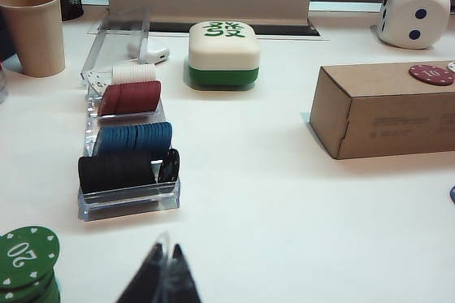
does the gripper's pointing line pass within 5 cm of the chip rack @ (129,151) No
How far away along the pointing direction is the paper cup from the gripper fingertips? I need it in centimetres. Digits only. 36.1
The paper cup, left or right of the fingertips, and how much? I need it in centimetres. Digits only. Use signs: + is right. -19.3
Lateral offset direction of the dark red chip relative to the TCP: left or right? right
Is the white-and-green case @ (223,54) on the gripper's line, within 3 cm? No
